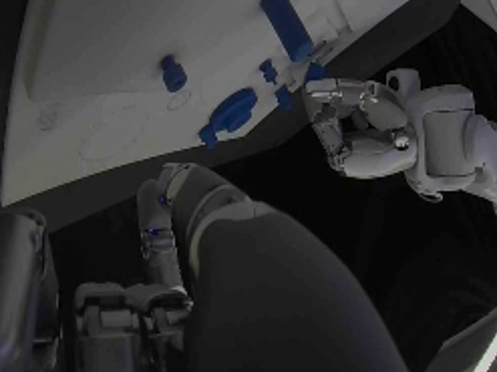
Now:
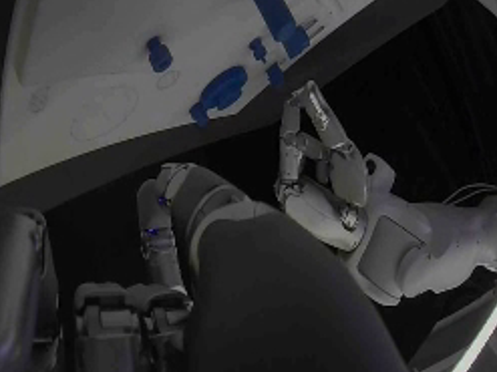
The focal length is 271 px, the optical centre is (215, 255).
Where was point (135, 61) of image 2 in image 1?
[149, 79]
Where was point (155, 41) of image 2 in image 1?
[169, 59]
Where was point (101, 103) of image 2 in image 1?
[111, 123]
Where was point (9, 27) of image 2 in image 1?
[18, 39]
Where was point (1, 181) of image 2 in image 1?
[6, 201]
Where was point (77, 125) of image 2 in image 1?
[86, 145]
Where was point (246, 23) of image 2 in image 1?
[259, 43]
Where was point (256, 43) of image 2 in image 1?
[266, 64]
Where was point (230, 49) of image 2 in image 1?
[241, 70]
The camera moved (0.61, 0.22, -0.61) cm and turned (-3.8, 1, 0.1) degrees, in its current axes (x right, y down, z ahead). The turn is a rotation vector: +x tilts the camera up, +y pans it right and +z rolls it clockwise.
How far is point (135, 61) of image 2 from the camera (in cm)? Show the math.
Match in image 1: (149, 79)
Lens distortion: too large to triangulate
Estimated depth ≈ 14.5 cm
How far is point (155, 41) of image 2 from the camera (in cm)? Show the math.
Match in image 1: (169, 59)
Lens distortion: too large to triangulate
Estimated depth ≈ 13.6 cm
